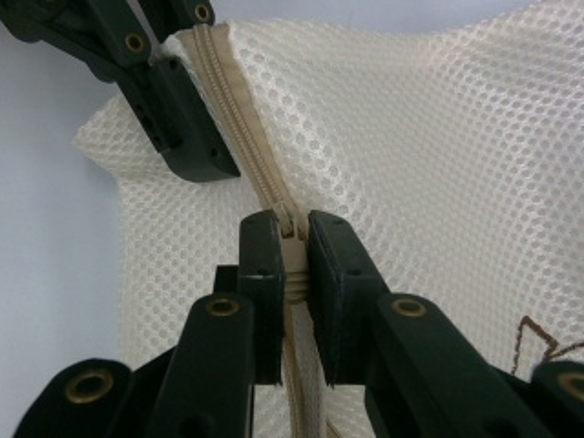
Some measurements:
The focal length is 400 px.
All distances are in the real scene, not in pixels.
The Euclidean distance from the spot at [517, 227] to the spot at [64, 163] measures 17.3 cm.
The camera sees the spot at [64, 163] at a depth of 15.8 cm.
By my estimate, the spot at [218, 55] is 8.7 cm from the camera.
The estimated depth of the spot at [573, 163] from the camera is 13.5 cm.
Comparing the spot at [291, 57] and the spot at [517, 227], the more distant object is the spot at [517, 227].
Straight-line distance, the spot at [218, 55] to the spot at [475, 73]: 10.0 cm.
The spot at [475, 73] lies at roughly 14.4 cm from the camera.
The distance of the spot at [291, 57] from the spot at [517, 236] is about 9.6 cm.
